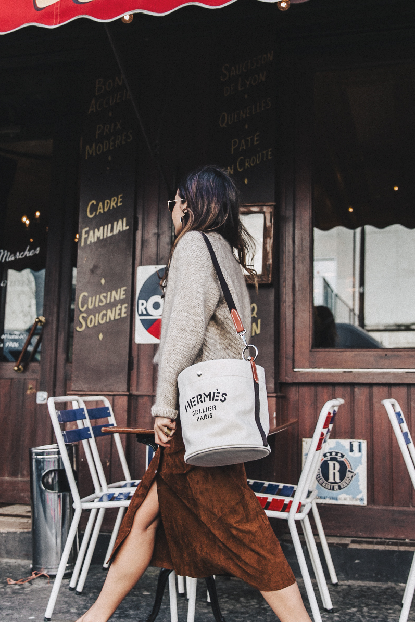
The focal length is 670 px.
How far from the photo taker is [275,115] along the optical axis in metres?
4.42

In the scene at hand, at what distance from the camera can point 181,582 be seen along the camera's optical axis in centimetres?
346

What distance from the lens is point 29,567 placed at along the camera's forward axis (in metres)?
4.05

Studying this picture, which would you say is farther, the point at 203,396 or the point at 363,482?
the point at 363,482

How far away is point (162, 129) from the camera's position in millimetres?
4583

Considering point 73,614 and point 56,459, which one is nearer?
point 73,614

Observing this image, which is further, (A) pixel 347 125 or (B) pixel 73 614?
(A) pixel 347 125

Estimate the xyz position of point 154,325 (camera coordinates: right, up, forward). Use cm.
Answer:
(-35, -10, 443)

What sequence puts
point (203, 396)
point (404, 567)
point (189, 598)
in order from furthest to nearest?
point (404, 567)
point (189, 598)
point (203, 396)

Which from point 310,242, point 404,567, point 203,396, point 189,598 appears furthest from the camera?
point 310,242

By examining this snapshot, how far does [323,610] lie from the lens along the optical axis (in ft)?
11.0

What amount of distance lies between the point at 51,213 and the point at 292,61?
86.9 inches

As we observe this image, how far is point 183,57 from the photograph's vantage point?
463 cm

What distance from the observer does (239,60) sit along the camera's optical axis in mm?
4506

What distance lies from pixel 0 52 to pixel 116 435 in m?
3.00

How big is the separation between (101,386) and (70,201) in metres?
1.74

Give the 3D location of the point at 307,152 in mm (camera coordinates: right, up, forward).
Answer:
(679, 1075, 4530)

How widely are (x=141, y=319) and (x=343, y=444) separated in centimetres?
153

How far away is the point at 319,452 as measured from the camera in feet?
10.5

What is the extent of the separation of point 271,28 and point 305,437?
8.85ft

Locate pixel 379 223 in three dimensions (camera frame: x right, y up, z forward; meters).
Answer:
(1.16, 0.59, 4.55)

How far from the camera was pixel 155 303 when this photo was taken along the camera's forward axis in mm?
4429

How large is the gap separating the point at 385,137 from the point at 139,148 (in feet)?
5.60
